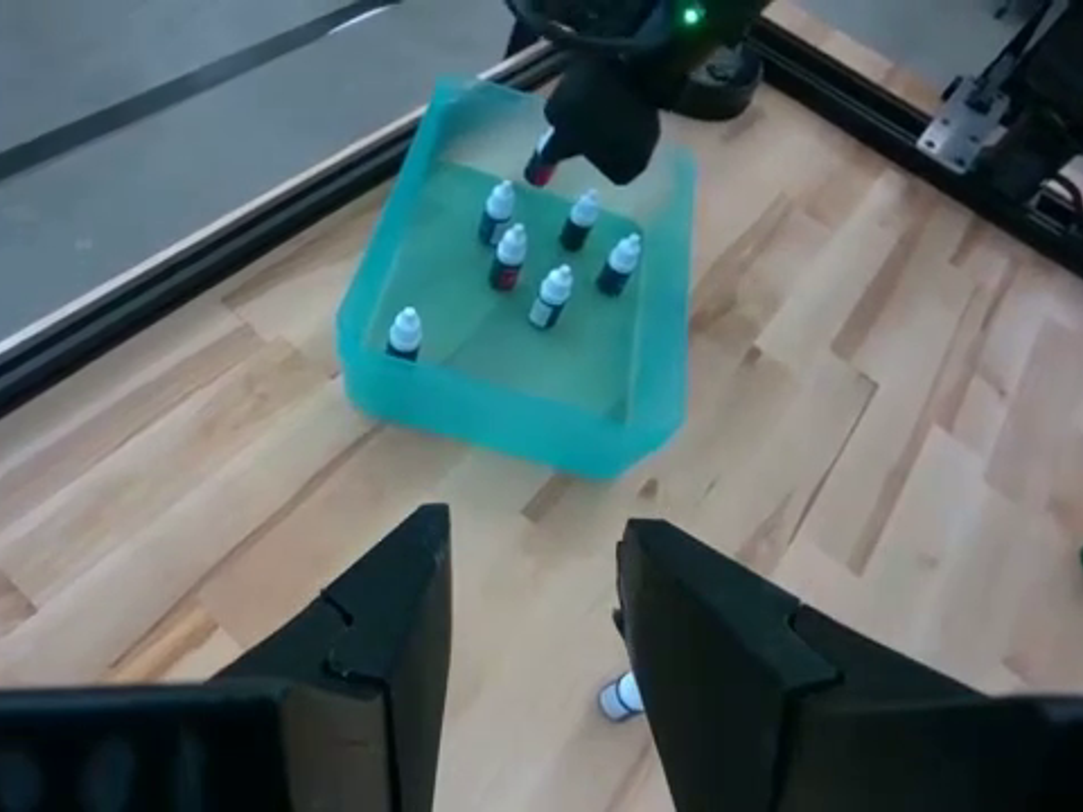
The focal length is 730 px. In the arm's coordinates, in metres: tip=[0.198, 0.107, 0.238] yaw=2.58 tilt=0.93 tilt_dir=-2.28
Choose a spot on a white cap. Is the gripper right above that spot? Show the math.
White cap: pixel (404, 339)
Where the gripper would land: (397, 756)
Offset right in the picture ≈ -0.011 m
Offset up in the picture ≈ 0.198 m
Picture right, in the arm's axes = (cos(yaw), sin(yaw)) = (cos(2.58), sin(2.58)) = (-0.846, 0.533)
Picture up, in the arm's axes = (-sin(yaw), cos(yaw)) = (-0.533, -0.846)
Move = offset right × picture right + offset up × picture up = -0.011 × (-0.846, 0.533) + 0.198 × (-0.533, -0.846) = (-0.096, -0.173) m
Target = tip + move = (0.198, 0.107) + (-0.096, -0.173) = (0.102, -0.066) m
Length of the move = √((-0.096)² + (-0.173)²) = 0.198 m
Lined up (within 0.02 m)? 0.198 ≥ 0.02, so no
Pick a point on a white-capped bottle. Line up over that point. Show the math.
White-capped bottle: pixel (553, 292)
Where the gripper would land: (397, 756)
Offset right in the picture ≈ 0.070 m
Offset up in the picture ≈ 0.236 m
Picture right, in the arm's axes = (cos(yaw), sin(yaw)) = (cos(2.58), sin(2.58)) = (-0.846, 0.533)
Picture up, in the arm's axes = (-sin(yaw), cos(yaw)) = (-0.533, -0.846)
Move = offset right × picture right + offset up × picture up = 0.070 × (-0.846, 0.533) + 0.236 × (-0.533, -0.846) = (-0.185, -0.162) m
Target = tip + move = (0.198, 0.107) + (-0.185, -0.162) = (0.013, -0.055) m
Length of the move = √((-0.185)² + (-0.162)²) = 0.246 m
Lined up before the move (within 0.02 m)? 0.246 ≥ 0.02, so no
